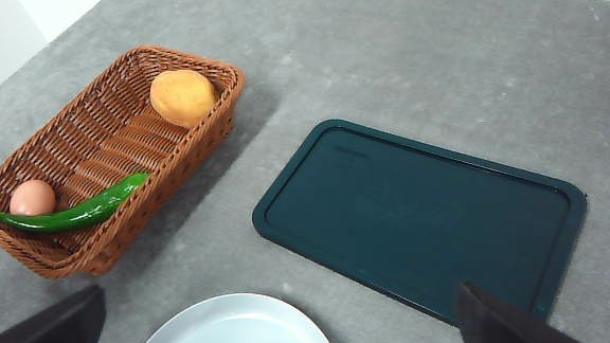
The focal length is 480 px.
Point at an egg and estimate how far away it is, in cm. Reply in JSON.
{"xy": [34, 198], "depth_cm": 50.5}
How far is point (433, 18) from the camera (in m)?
0.609
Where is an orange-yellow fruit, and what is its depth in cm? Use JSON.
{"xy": [183, 96], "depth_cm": 51.9}
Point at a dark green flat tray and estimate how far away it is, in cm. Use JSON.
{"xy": [419, 217], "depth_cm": 43.4}
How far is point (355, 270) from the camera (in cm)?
41.2
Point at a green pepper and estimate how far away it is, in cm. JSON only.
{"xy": [74, 209], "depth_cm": 49.1}
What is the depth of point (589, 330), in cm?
34.9
